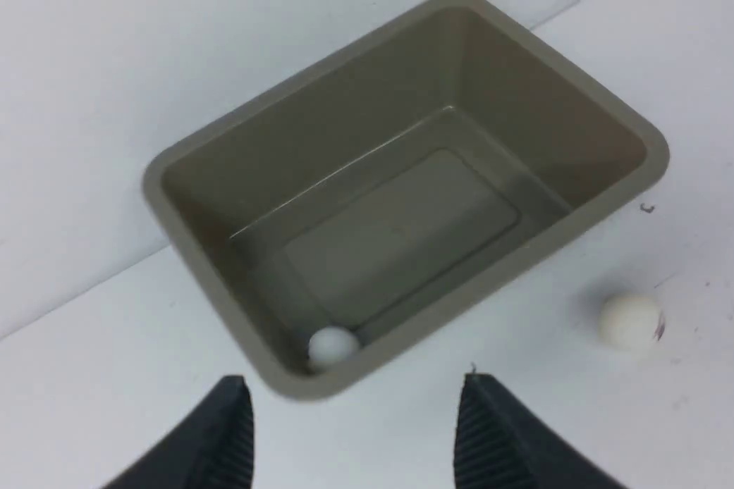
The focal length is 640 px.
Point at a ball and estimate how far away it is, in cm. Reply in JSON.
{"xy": [630, 323], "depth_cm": 41.6}
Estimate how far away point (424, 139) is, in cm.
53.6
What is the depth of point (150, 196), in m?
0.414
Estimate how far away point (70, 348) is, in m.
0.479
